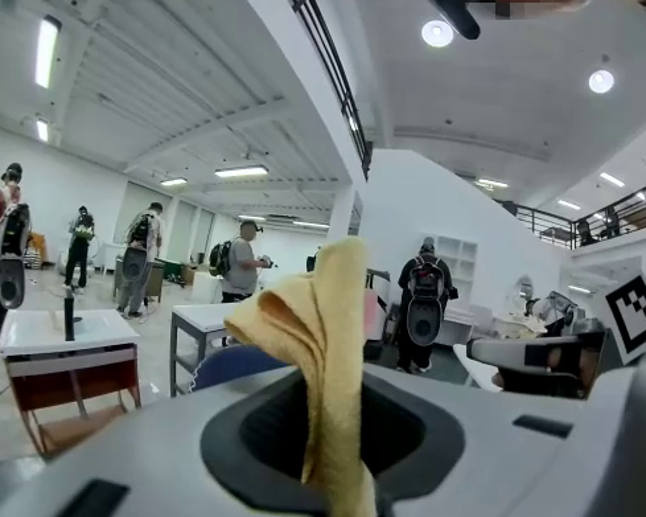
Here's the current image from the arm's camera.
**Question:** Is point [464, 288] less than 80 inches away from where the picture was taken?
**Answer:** no

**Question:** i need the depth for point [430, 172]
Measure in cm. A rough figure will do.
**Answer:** about 349 centimetres

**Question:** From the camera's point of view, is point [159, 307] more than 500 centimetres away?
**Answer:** no

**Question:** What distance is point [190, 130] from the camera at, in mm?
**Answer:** about 2380 millimetres

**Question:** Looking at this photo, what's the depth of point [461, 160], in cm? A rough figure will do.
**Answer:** about 634 centimetres

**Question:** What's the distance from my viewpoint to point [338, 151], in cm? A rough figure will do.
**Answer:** about 226 centimetres

